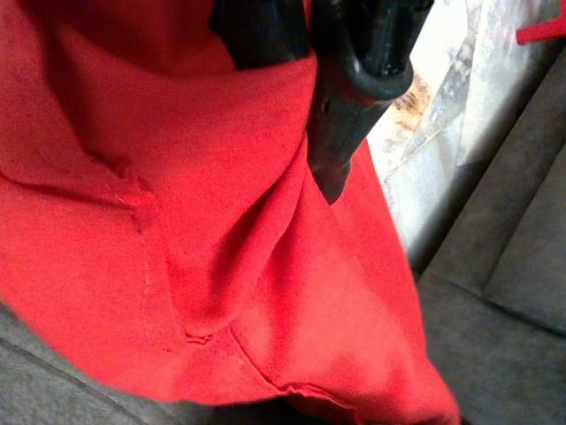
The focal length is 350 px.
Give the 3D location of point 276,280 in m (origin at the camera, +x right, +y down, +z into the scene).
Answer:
(-0.002, 0.015, 0.075)

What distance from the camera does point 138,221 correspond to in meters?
0.060

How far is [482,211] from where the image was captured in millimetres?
829

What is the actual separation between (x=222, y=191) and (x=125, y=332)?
3.6 cm

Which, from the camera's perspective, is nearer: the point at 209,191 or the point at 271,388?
the point at 209,191

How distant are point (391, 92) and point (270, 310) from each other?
51mm

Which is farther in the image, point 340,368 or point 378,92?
point 340,368

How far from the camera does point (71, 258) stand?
2.47 inches

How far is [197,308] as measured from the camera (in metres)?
0.070

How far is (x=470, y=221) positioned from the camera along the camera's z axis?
832mm

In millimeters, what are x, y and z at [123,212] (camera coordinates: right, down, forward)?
(-28, 0, 61)

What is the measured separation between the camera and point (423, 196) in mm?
894

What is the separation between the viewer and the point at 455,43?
0.803m

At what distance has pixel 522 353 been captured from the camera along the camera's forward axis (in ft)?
2.056

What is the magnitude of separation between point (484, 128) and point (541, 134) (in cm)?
15.3

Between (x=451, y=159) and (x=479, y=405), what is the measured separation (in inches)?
22.70

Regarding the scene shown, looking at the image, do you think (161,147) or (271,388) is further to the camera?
(271,388)

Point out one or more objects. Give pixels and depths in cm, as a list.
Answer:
- red cloth (222, 265): 6.6 cm
